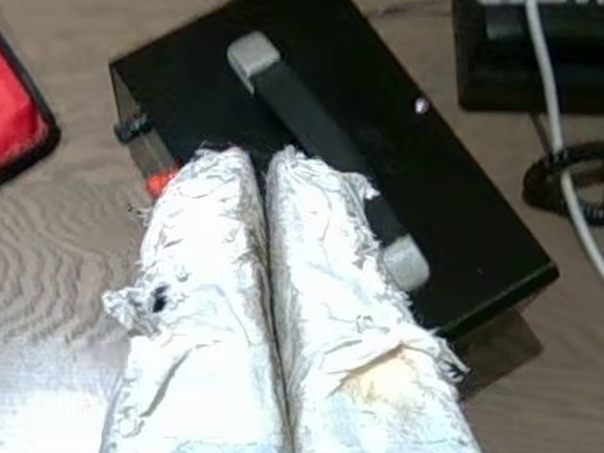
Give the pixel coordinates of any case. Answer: (469, 193)
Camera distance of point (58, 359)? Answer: Approx. 0.676 m.
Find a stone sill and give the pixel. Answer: Stone sill not visible.
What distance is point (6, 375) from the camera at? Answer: Approx. 0.668 m.
